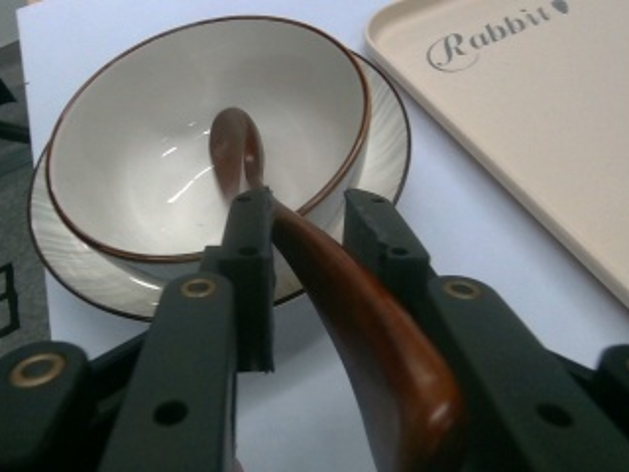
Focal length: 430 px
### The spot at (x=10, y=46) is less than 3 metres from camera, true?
Yes

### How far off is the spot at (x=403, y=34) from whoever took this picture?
0.279 metres

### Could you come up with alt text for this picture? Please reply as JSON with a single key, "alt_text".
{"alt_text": "A black gripper holds a spoon with its tip in an empty bowl on a plate, next to a tray with lettering on it."}

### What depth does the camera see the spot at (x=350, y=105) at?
0.157 metres

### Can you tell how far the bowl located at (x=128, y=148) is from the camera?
0.183 metres

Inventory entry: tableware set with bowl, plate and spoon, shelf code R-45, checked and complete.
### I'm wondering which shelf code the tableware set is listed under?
The tableware set is listed under shelf code R-45.

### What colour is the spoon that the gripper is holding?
The spoon is a glossy reddish brown.

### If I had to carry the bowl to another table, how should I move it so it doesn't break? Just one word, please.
Gently

